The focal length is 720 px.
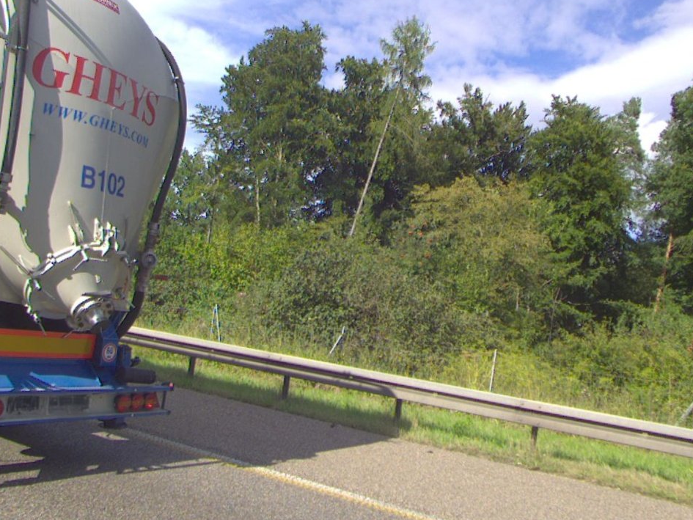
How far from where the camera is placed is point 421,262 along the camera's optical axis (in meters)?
23.0

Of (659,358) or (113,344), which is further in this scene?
(659,358)

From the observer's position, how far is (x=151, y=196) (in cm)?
551

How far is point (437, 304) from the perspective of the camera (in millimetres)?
18655

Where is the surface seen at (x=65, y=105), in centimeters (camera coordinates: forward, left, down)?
(481, 185, -97)

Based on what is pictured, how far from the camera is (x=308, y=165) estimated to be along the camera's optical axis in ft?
200

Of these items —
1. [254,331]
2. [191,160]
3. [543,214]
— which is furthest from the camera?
[543,214]

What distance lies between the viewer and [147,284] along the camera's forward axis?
5693 mm

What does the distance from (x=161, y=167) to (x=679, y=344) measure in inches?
666

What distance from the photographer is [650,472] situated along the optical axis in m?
8.64

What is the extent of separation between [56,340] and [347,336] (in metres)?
13.5

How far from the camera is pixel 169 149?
576 centimetres

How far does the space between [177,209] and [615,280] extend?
69239 millimetres

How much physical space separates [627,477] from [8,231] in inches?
282

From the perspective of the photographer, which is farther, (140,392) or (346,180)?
(346,180)

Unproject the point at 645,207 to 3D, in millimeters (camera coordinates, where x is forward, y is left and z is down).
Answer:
(65291, -26679, -4476)

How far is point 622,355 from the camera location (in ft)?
53.6

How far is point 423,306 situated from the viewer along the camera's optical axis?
1896 cm

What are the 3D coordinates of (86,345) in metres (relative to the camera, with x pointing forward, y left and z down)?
(5.63, 2.03, 0.64)

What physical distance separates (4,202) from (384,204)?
237 feet

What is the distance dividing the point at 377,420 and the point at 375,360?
7597 millimetres

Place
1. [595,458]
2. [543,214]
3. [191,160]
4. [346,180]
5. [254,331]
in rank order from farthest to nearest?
[346,180] > [543,214] > [254,331] > [595,458] > [191,160]

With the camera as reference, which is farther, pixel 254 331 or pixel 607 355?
pixel 254 331
